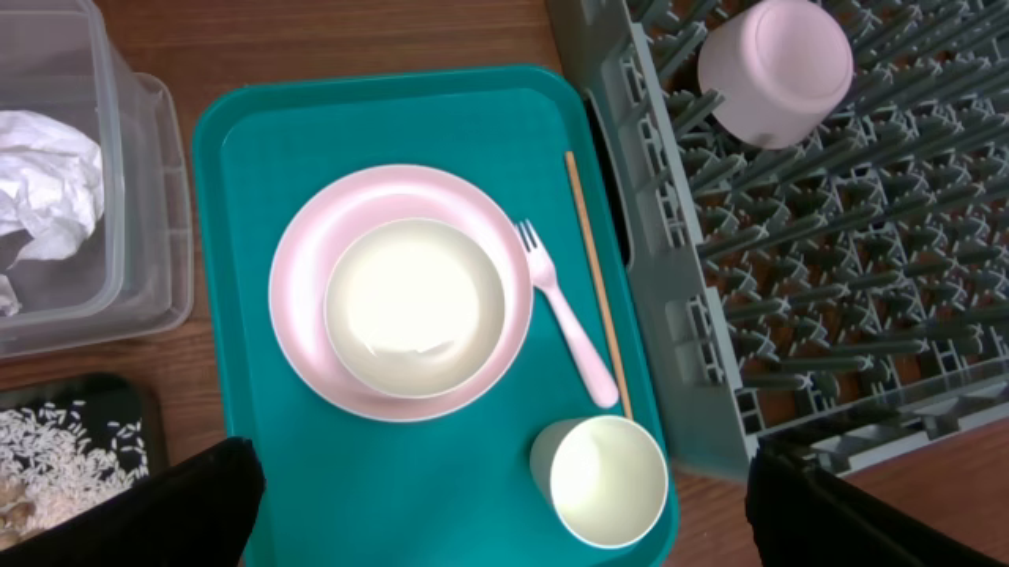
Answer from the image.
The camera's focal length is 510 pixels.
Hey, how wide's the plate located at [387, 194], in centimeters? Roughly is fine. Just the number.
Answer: 19
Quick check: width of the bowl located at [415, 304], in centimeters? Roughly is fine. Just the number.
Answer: 13
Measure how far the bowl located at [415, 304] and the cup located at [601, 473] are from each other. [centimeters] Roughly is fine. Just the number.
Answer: 18
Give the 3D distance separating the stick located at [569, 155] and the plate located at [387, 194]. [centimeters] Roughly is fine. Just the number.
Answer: 16
